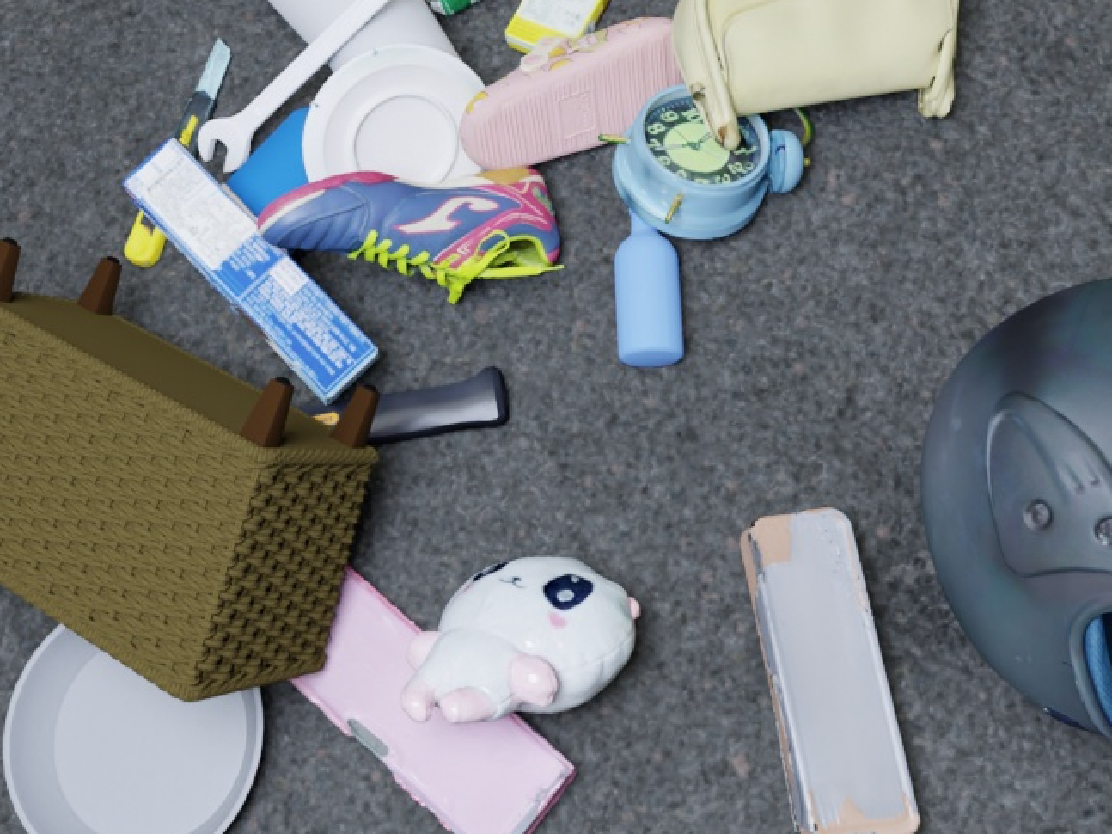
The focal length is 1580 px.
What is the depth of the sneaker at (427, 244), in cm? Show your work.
Edge pixels: (265, 238), (559, 232)
True span parallel to the image plane ≈ 21.8 cm
Span in pixels = sqrt((559 - 265)^2 + (238 - 232)^2) = 294 px
Distance from the camera = focal length * true span / span in pixels = 1580 * 21.8 / 294 = 117.2 cm
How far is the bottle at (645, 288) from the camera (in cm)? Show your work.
Edge pixels: (629, 209), (638, 367)
True span parallel to the image plane ≈ 11.9 cm
Span in pixels = sqrt((638 - 629)^2 + (367 - 209)^2) = 158 px
Distance from the camera = focal length * true span / span in pixels = 1580 * 11.9 / 158 = 119.0 cm
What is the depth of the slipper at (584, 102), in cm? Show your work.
Edge pixels: (458, 127), (678, 66)
True span parallel to the image plane ≈ 17.8 cm
Span in pixels = sqrt((678 - 458)^2 + (127 - 66)^2) = 228 px
Distance from the camera = focal length * true span / span in pixels = 1580 * 17.8 / 228 = 123.4 cm
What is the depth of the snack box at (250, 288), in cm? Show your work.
Edge pixels: (141, 162), (356, 380)
True span parallel to the image plane ≈ 23.0 cm
Span in pixels = sqrt((356 - 141)^2 + (380 - 162)^2) = 306 px
Distance from the camera = focal length * true span / span in pixels = 1580 * 23.0 / 306 = 118.8 cm
